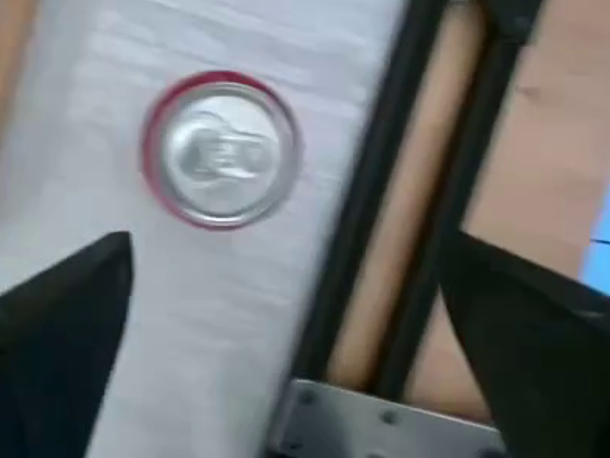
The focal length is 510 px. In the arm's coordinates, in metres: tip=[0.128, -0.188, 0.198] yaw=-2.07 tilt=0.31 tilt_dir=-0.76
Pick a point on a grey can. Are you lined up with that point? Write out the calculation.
Grey can: pixel (221, 148)
Spot straight below the gripper: (229, 187)
Error right in the picture: about -0.005 m
Error up in the picture: about 0.024 m
Picture right, in the arm's axes = (cos(yaw), sin(yaw)) = (cos(-2.07), sin(-2.07)) = (-0.479, -0.878)
Picture up, in the arm's axes = (-sin(yaw), cos(yaw)) = (0.878, -0.479)
Move = error right * picture right + error up * picture up = -0.005 * (-0.479, -0.878) + 0.024 * (0.878, -0.479) = (0.023, -0.007) m
Target = tip + move = (0.128, -0.188) + (0.023, -0.007) = (0.151, -0.195) m
Length of the move = sqrt(0.023^2 + (-0.007)^2) = 0.024 m
Lined up (within 0.02 m)? 0.024 >= 0.02, so no
